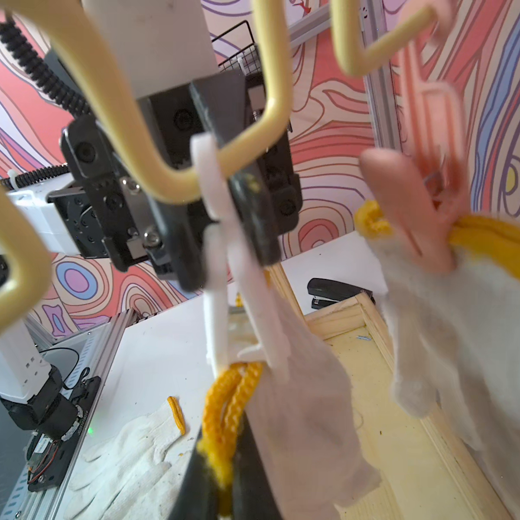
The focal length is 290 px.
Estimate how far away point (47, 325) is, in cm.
85.6
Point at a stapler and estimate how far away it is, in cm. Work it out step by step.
Location: (335, 288)
Edge pixels: (309, 294), (363, 288)
Size in pixels = sqrt((363 - 309)^2 + (294 - 288)^2) = 54 px
Real size: about 8.6 cm
Depth = focal length * real size / size in pixels = 290 * 8.6 / 54 = 46.2 cm
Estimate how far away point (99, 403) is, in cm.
59.7
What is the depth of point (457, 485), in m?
0.272
